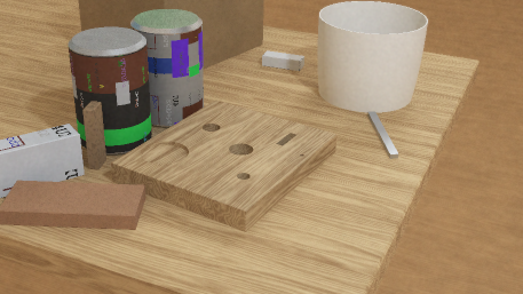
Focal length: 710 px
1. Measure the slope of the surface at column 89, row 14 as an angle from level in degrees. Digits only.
90
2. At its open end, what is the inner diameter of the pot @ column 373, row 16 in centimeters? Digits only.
12
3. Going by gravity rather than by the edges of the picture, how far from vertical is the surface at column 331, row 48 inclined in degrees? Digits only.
2
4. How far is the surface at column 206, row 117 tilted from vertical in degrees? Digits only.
90
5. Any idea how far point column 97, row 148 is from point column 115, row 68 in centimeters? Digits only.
8
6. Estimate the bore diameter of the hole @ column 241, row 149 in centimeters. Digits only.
2
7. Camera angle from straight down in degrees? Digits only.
62
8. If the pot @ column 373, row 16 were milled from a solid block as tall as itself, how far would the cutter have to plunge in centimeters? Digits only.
9
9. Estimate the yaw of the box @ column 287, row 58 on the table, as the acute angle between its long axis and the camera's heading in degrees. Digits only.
72
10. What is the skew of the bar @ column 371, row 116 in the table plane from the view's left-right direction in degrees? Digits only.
85
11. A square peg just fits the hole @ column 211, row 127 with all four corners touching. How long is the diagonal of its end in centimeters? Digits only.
2
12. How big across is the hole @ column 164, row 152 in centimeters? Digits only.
5
